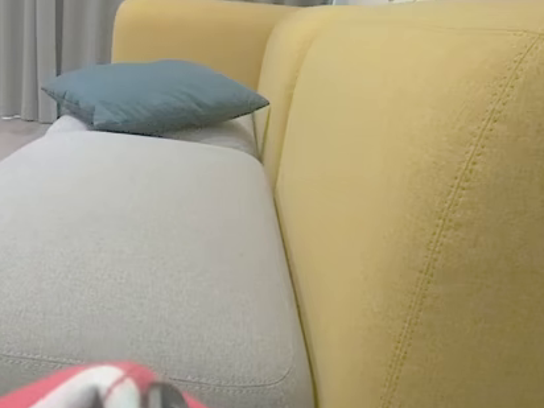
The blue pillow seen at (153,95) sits 67 inches from the camera.
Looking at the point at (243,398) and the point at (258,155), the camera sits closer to the point at (243,398).
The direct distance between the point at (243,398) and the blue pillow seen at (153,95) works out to 48 inches.
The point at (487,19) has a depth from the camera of 24 inches.
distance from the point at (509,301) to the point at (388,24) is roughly 20 inches
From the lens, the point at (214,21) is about 111 inches away.
